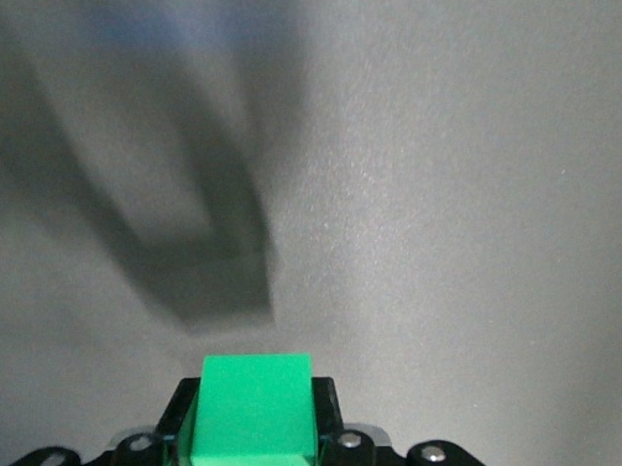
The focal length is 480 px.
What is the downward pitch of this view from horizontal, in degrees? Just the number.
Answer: 53
